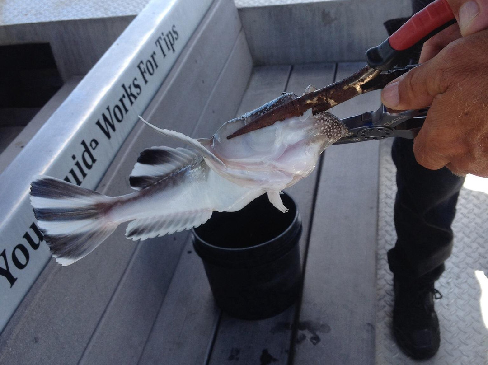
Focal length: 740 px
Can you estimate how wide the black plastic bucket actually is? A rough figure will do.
about 0.2 metres
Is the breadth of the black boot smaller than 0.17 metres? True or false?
true
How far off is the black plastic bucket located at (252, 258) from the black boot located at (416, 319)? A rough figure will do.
about 0.4 metres
